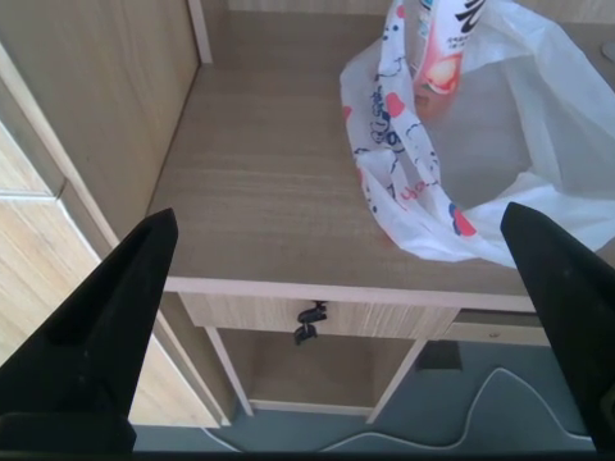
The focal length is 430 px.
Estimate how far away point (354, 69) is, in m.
0.473
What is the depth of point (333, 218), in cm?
41.0
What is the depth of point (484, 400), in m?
0.983
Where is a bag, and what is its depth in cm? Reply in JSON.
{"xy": [536, 142], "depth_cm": 44.6}
